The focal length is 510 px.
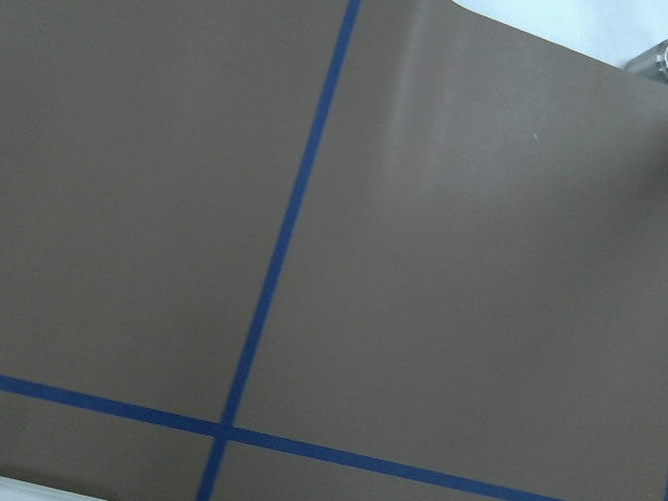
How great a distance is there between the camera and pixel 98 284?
35.8cm

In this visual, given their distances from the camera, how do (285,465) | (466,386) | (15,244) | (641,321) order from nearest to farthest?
(15,244) < (285,465) < (466,386) < (641,321)

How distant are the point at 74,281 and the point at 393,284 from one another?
23.5 centimetres

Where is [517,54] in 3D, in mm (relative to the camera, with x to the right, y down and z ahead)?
(162, -173, 450)

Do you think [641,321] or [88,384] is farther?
[641,321]

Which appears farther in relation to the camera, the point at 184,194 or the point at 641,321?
the point at 641,321

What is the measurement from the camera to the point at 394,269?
1.347 ft

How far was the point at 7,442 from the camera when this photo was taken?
33.9 cm

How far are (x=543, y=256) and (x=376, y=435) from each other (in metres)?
0.21

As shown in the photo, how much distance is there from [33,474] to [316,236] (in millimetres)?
256

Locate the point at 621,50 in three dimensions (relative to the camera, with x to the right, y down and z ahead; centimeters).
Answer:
(26.9, -18.7, 47.6)

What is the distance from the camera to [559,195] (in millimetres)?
451

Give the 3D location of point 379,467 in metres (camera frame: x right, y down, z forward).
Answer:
(0.036, 0.170, 0.397)

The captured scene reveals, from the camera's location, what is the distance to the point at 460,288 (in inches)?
16.66

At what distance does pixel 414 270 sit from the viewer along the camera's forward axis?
41.5 cm

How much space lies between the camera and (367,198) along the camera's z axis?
0.41 m

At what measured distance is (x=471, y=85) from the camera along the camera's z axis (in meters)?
0.44

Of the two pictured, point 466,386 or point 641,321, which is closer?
point 466,386

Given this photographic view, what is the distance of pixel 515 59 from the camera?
0.45m

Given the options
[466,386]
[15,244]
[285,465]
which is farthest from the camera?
[466,386]

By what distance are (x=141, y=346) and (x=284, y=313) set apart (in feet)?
0.34

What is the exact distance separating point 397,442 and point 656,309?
0.897 feet

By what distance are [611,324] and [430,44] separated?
29.4 cm
